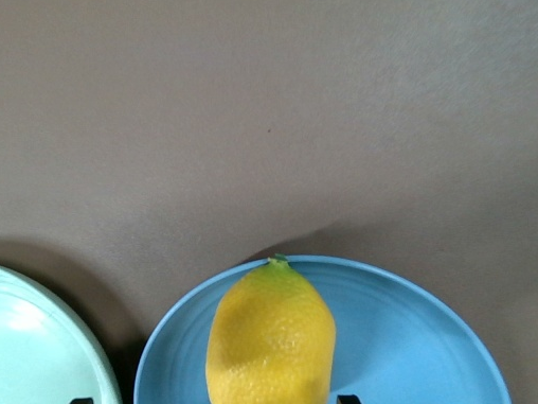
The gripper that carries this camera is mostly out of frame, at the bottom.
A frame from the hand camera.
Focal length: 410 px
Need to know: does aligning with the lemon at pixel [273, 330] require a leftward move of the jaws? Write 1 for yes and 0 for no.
0
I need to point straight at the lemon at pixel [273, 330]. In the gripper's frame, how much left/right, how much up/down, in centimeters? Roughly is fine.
2cm to the right / 3cm up.
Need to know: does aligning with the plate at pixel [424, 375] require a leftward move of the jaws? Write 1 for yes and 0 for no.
0
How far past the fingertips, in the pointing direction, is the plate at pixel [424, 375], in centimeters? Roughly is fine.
4cm.
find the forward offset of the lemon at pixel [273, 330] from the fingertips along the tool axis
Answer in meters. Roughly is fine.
0.01m.
